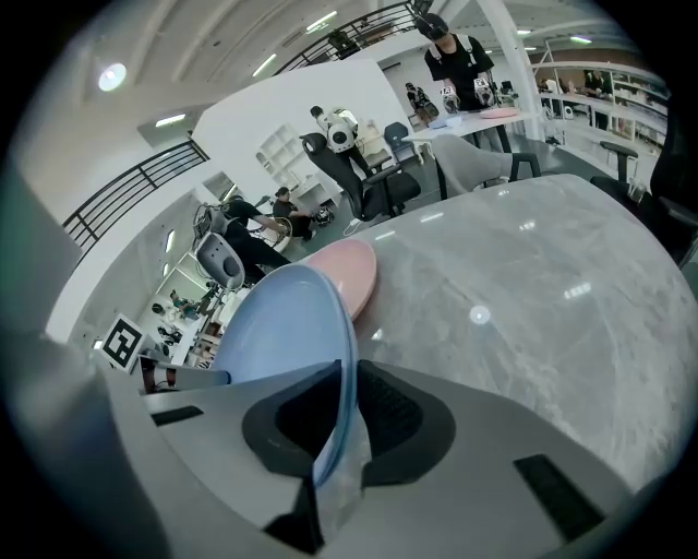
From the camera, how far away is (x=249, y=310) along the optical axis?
215mm

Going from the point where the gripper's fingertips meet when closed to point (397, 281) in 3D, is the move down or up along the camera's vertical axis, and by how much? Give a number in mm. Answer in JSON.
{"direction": "up", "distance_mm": 54}

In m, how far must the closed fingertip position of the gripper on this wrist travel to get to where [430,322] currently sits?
0.138

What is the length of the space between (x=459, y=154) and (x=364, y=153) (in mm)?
2701

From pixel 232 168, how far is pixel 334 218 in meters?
2.818

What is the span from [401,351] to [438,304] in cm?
7.8

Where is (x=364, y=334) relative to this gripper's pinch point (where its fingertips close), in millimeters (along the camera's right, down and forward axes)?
(26, 26, 131)

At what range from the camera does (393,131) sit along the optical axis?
7.351 feet

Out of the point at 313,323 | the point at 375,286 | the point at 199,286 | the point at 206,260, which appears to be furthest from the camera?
the point at 199,286

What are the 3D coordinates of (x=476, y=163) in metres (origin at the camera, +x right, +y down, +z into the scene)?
(0.491, -0.470, 0.475)

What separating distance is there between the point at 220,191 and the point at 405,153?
14.570 feet

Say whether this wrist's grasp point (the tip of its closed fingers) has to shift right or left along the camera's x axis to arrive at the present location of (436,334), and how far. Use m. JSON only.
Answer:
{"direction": "right", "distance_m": 0.109}

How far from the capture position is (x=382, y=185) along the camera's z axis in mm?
996

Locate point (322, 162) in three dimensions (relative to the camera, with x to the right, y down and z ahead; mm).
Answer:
(-213, -851, 1012)

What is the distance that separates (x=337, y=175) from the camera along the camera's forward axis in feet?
3.568

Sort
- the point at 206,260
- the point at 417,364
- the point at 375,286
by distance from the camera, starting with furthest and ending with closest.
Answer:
the point at 206,260 > the point at 375,286 > the point at 417,364

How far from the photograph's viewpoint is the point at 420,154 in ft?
7.633

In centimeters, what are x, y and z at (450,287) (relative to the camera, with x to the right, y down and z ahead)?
(13.5, 0.8, 20.5)

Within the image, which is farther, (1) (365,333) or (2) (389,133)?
(2) (389,133)

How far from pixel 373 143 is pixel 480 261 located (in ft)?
10.470

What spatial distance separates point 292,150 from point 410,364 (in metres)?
3.843

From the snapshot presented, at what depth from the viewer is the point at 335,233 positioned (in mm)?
2388

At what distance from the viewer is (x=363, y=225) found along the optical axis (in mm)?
2047

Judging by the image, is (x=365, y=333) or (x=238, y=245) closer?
(x=365, y=333)

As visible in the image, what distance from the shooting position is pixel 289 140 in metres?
2.490

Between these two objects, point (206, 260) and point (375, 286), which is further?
point (206, 260)

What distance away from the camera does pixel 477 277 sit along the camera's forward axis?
19.0cm
